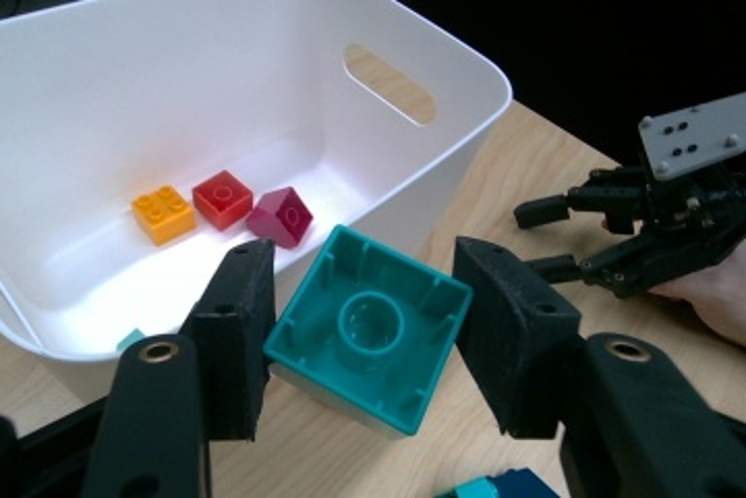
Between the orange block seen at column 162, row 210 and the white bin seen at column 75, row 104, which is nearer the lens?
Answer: The white bin is nearer the lens.
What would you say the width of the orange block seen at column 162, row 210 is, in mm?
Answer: About 35 millimeters, judging by the image.
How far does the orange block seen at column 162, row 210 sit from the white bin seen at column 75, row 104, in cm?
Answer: ~8.4 centimeters
